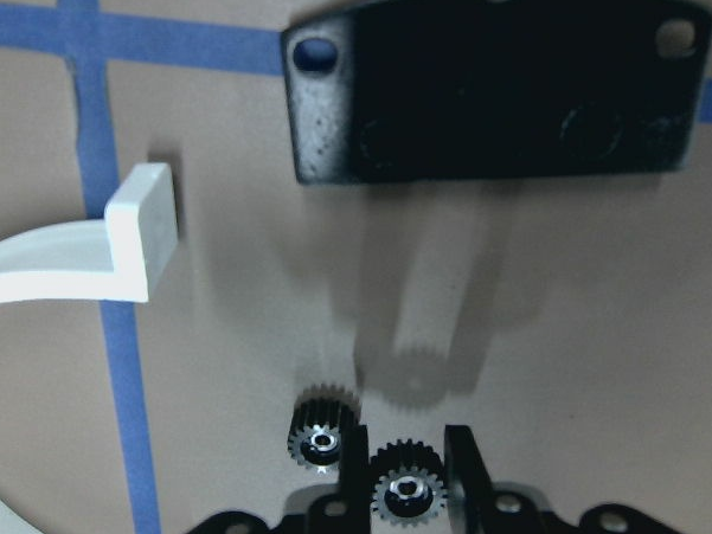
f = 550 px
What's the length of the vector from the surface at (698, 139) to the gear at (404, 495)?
Taking depth into account, the surface at (698, 139) and the gear at (404, 495) are 11.7 cm apart.
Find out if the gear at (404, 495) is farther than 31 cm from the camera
No
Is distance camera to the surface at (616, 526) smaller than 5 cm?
No
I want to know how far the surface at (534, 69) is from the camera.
The camera sees the surface at (534, 69) at a depth of 11.4 cm.
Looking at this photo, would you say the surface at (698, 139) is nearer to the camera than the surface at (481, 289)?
Yes
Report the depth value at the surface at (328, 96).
In this image, the depth of the surface at (328, 96) is roughly 11.9 cm.
